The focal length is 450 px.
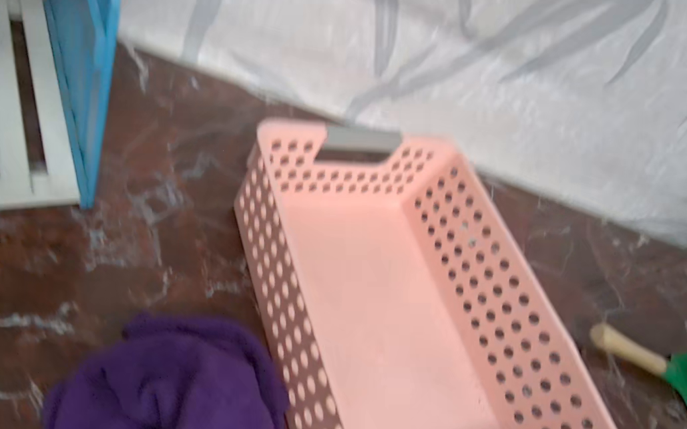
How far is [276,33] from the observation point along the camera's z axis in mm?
478

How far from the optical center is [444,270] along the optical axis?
17.70 inches

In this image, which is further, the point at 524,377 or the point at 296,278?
the point at 524,377

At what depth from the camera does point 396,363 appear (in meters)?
0.38

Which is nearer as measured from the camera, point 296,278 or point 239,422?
point 239,422

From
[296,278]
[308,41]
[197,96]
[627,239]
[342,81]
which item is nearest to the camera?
[296,278]

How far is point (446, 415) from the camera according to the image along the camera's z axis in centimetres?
38.4

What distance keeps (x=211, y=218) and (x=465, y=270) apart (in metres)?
0.23

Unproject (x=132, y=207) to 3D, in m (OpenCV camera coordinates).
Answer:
(-0.167, -0.006, 0.326)

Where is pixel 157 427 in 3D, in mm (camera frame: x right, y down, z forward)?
(-113, 122, 251)

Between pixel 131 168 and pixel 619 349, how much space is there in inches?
19.96

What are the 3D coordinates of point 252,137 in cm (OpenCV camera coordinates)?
(-9.3, -7.2, 43.8)

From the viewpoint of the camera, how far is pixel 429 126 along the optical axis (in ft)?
1.97

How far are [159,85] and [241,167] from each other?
0.365ft

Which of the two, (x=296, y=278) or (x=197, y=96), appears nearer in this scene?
(x=296, y=278)

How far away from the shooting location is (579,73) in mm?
573

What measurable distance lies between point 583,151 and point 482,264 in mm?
321

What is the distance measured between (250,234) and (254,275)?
0.101ft

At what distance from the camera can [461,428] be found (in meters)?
0.39

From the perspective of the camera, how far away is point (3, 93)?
0.29 metres

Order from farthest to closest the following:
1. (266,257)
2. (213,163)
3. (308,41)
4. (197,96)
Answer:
(308,41), (197,96), (213,163), (266,257)

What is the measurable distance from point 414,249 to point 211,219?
205 mm

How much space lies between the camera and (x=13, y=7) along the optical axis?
0.34 metres
